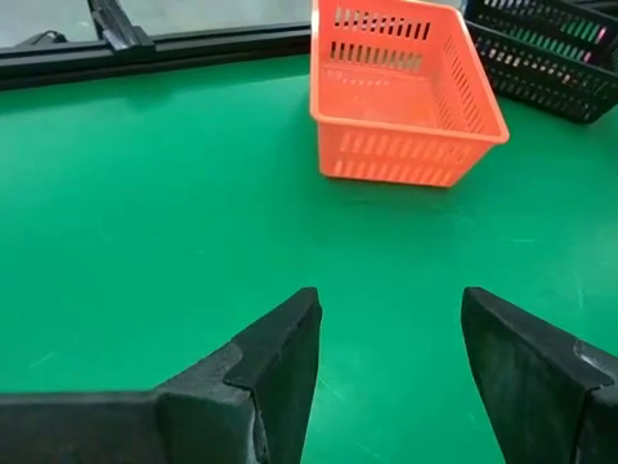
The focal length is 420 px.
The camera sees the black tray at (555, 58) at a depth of 11.7 inches.
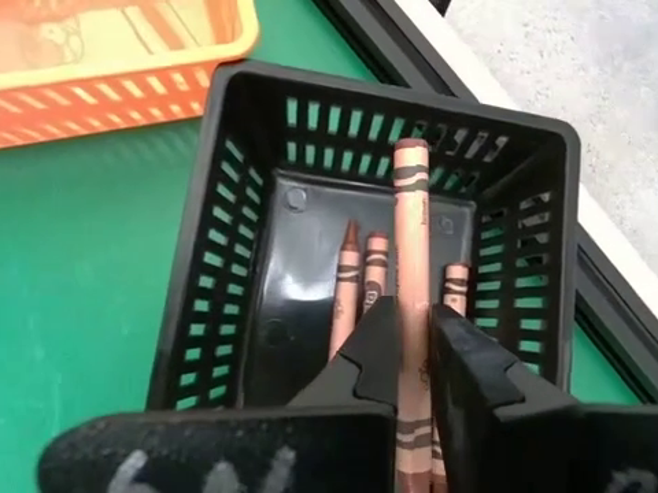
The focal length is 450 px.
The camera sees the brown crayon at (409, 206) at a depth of 4.3 inches.
